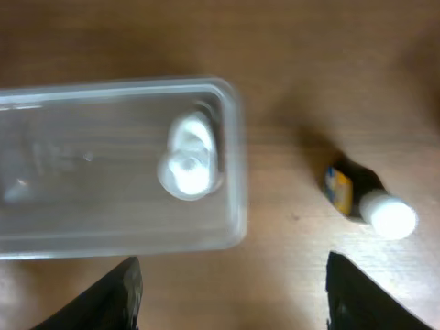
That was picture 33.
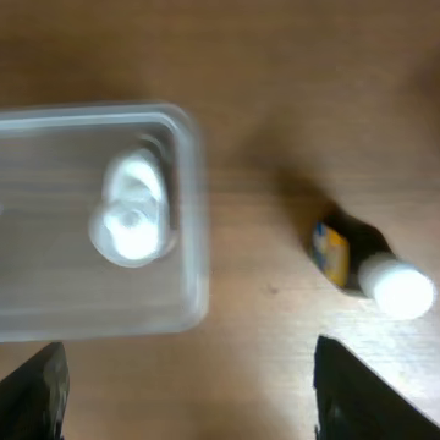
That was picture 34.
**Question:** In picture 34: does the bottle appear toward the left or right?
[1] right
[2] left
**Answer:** 1

